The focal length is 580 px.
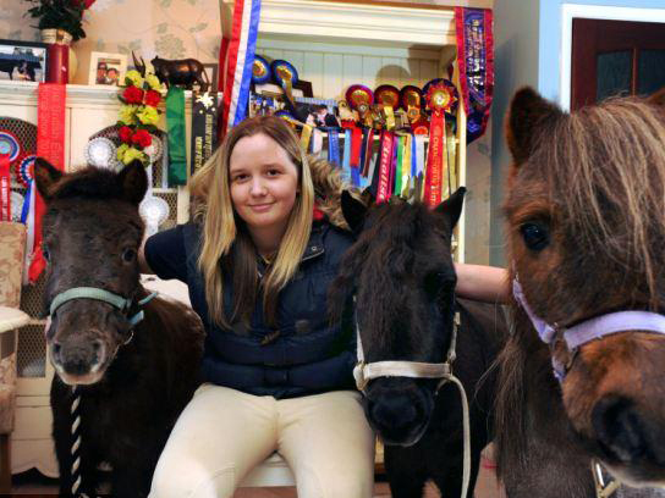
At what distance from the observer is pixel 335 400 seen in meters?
1.78

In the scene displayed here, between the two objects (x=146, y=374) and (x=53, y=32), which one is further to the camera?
(x=53, y=32)

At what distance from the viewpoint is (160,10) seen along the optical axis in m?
4.06

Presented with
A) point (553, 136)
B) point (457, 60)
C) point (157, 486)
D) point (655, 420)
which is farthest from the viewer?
point (457, 60)

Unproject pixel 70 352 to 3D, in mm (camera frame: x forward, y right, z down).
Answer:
(1523, -689, 271)

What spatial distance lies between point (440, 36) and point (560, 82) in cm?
79

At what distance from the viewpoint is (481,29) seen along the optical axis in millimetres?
3584

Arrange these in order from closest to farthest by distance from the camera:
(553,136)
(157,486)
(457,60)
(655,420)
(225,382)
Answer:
(655,420)
(553,136)
(157,486)
(225,382)
(457,60)

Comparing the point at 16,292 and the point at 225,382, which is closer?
the point at 225,382

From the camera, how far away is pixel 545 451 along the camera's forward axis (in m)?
1.15

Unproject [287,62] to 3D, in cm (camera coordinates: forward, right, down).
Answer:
(385, -30, -123)

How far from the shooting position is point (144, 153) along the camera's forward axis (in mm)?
3370

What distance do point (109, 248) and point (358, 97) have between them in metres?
2.42

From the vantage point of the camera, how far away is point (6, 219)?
333 centimetres

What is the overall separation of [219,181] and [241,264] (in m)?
0.29

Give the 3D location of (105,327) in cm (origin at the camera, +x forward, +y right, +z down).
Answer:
(163, -64, 22)

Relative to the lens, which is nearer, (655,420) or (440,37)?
(655,420)

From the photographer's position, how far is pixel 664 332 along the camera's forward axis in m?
0.85

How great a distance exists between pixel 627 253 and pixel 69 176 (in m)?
1.67

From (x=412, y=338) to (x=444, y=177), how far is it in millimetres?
2421

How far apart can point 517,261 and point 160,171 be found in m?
2.84

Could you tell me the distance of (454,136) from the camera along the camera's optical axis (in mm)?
3691

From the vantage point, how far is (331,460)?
1.58m
